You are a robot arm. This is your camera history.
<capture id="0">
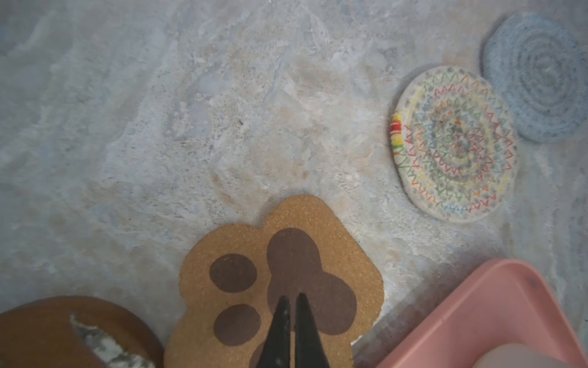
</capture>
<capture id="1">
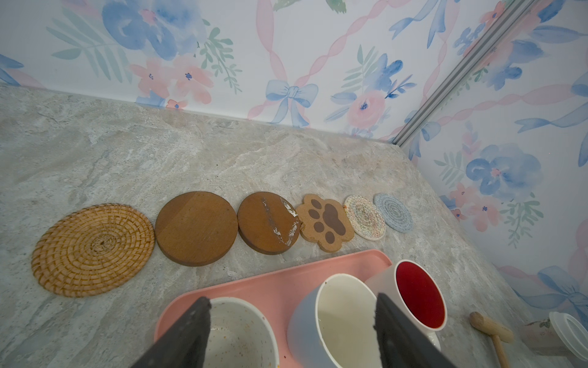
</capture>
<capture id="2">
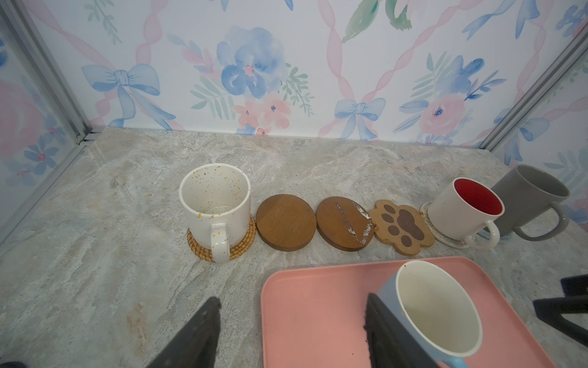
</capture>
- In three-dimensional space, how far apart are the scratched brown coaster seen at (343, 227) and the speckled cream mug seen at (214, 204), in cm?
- 22.7 centimetres
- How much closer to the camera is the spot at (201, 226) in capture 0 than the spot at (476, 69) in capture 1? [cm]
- 50.1 centimetres
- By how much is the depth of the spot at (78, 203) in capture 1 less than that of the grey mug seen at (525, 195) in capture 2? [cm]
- 10.8 centimetres
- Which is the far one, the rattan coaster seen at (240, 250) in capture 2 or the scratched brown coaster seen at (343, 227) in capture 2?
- The scratched brown coaster
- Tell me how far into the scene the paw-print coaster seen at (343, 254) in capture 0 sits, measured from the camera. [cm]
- 12.1 centimetres
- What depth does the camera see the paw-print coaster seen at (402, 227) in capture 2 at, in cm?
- 39.8 centimetres
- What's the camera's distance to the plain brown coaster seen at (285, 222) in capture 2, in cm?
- 35.6 centimetres
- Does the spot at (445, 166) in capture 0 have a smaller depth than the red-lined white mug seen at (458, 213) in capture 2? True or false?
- True
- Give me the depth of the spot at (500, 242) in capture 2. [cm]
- 40.7 centimetres
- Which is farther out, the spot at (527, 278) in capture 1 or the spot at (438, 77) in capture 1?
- The spot at (438, 77) in capture 1
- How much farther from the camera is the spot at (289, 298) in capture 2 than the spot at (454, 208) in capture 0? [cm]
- 14.7 centimetres
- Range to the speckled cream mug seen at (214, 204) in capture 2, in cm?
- 34.4 centimetres
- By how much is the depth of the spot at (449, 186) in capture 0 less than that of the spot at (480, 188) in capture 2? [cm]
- 25.2 centimetres
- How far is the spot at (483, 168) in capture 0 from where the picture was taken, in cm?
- 14.5 centimetres
